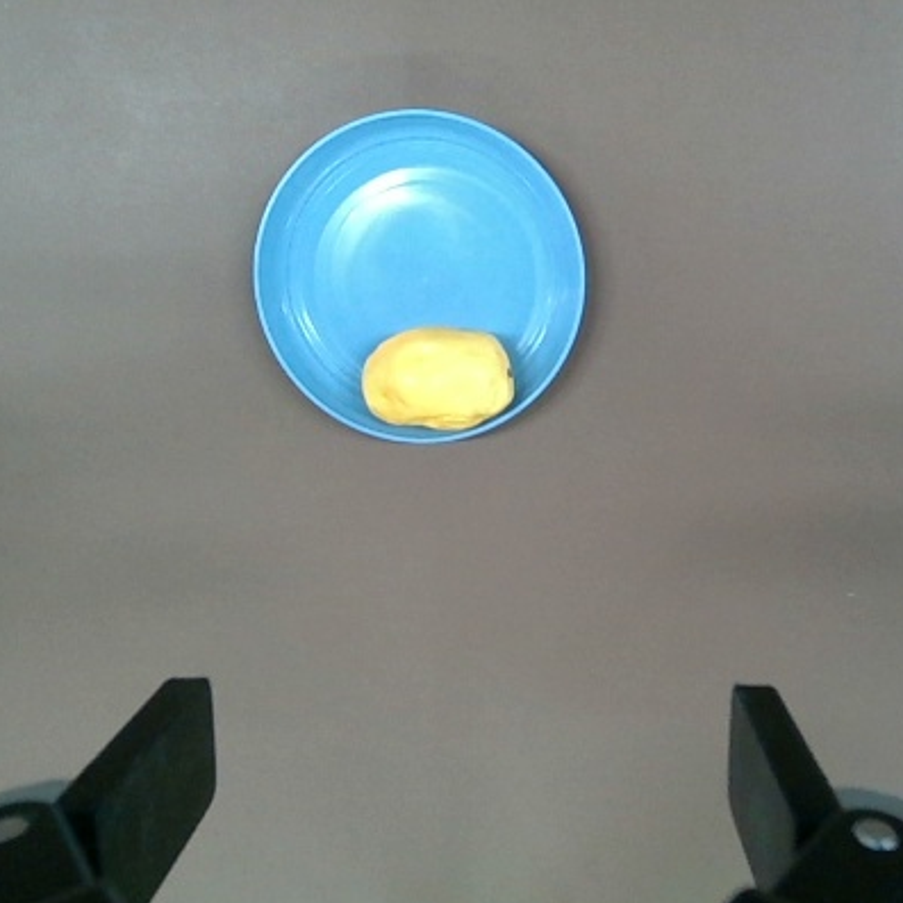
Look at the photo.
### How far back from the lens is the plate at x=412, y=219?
~54.5 centimetres.

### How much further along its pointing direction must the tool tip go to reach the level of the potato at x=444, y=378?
~35.7 centimetres.

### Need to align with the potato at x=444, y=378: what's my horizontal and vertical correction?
Left: 4.0 centimetres, up: 2.0 centimetres.

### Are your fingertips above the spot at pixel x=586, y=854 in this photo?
Yes.

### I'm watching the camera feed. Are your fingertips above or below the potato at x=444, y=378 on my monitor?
Below.

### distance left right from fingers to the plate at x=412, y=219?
Left: 6.3 centimetres.

